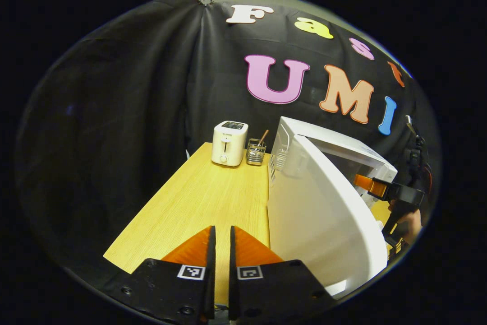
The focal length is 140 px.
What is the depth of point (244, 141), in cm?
57.4
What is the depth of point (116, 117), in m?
0.34
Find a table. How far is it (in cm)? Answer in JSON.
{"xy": [198, 194], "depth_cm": 41.3}
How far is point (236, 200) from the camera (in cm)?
41.3
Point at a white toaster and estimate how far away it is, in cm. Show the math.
Position in the image: (229, 142)
Endpoints: (212, 141), (244, 146)
Apparent size = sqrt((244 - 212)**2 + (146 - 141)**2) = 32 px
Actual size ~ 12.4 cm
Depth = focal length * actual size / apparent size = 140 * 12.4 / 32 = 54.2 cm
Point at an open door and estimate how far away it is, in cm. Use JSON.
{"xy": [320, 216], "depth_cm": 13.3}
